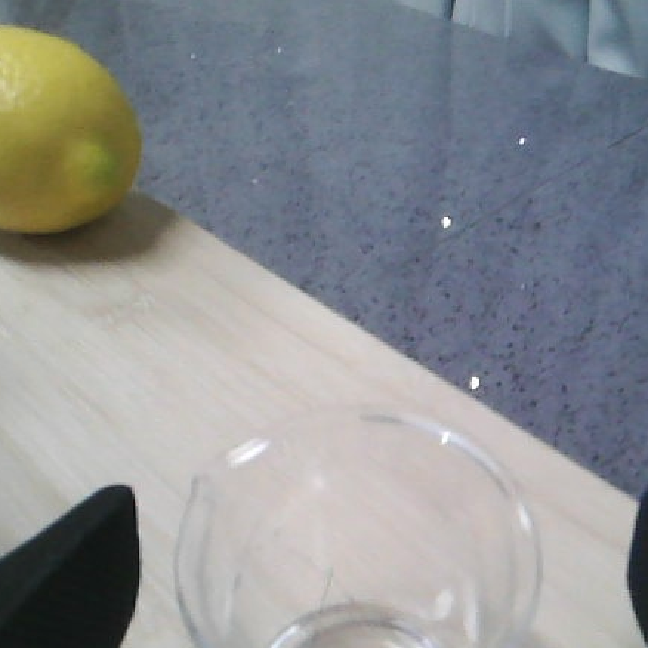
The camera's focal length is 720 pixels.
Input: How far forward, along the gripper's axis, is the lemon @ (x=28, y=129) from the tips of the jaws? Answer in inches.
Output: 5.1 in.
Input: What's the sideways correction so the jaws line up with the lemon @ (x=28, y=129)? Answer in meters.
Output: Left: 0.109 m.
